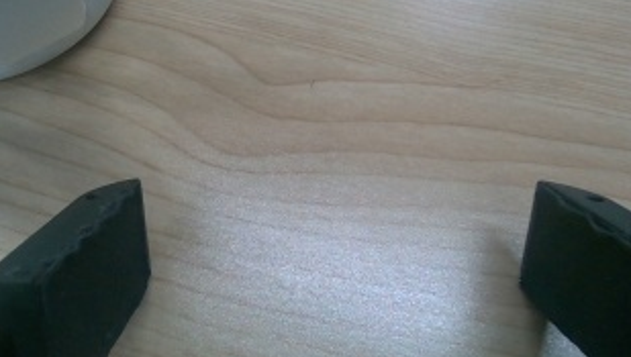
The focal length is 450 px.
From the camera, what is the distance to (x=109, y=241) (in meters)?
0.073

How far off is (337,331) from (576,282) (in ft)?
0.157

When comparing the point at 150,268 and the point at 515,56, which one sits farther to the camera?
the point at 515,56

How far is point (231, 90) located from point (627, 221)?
9.6cm

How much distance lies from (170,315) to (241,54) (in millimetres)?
76

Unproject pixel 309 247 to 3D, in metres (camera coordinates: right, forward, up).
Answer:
(-0.002, 0.106, -0.017)

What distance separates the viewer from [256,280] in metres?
0.102

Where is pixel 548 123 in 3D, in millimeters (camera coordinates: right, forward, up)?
(65, 126, 15)

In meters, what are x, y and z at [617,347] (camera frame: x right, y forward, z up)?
(0.047, 0.070, -0.026)

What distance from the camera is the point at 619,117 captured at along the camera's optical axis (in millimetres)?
128

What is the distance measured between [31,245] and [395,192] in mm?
80

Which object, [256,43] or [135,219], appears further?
[256,43]

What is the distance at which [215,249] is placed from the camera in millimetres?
105

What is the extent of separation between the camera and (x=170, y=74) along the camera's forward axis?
0.416ft

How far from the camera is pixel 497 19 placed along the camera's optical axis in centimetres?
14.2

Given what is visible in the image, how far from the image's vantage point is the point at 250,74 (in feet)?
0.419

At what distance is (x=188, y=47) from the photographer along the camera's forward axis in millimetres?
131

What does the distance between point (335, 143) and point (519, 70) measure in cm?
6.1

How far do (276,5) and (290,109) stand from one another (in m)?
0.040

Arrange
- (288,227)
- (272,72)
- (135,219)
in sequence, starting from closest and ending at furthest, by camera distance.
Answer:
(135,219) → (288,227) → (272,72)

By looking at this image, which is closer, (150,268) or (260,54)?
(150,268)

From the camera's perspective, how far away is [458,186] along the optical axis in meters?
0.116

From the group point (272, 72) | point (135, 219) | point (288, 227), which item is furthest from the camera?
point (272, 72)
